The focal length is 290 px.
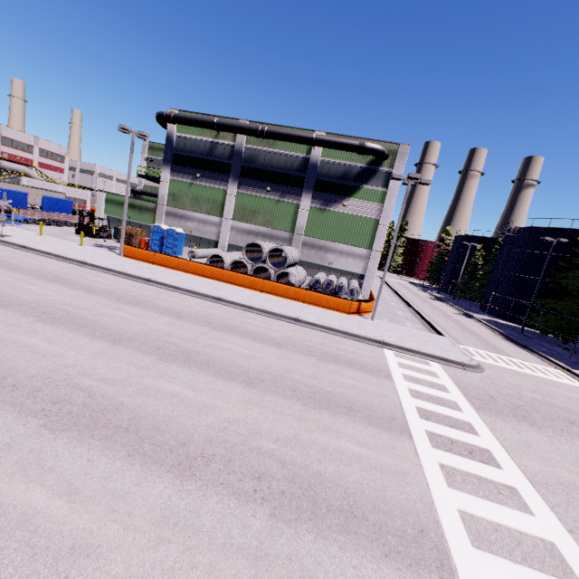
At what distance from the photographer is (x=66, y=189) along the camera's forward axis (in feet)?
240

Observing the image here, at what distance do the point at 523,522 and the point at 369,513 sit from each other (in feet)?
11.7

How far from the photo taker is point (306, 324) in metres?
17.0

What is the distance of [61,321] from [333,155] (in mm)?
25981

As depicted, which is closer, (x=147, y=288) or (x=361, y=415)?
(x=361, y=415)

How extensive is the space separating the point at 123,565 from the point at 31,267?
18557mm

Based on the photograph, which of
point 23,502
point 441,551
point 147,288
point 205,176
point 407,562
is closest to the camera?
point 23,502

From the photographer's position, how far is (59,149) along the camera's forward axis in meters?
76.8

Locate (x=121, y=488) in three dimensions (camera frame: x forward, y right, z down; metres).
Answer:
(5.06, -2.93, 3.47)

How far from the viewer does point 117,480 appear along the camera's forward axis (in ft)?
17.0

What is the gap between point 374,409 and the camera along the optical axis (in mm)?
9430

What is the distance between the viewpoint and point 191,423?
6.98 m

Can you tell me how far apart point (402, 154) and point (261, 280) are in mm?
18005

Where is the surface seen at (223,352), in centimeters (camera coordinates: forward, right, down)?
(1116, -256, 242)

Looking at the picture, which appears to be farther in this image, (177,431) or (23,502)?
(177,431)

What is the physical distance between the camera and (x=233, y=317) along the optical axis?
15.7m

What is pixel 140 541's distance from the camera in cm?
432

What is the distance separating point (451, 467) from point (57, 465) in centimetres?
877

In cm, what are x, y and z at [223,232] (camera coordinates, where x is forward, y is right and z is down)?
(3142, -712, -624)

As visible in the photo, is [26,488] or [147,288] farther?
[147,288]

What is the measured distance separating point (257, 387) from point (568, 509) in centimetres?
825

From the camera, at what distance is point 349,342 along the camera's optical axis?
51.3 feet

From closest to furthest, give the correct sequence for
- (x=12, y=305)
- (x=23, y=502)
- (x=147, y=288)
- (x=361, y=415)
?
(x=23, y=502)
(x=361, y=415)
(x=12, y=305)
(x=147, y=288)
